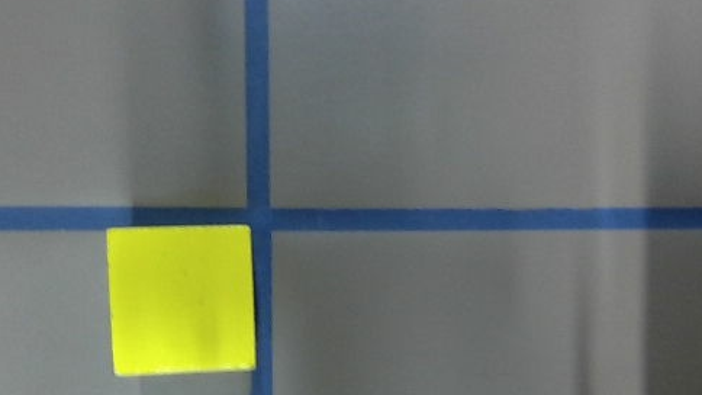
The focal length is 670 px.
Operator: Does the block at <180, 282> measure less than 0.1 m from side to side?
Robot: Yes.
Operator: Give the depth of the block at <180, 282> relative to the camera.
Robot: About 235 mm.
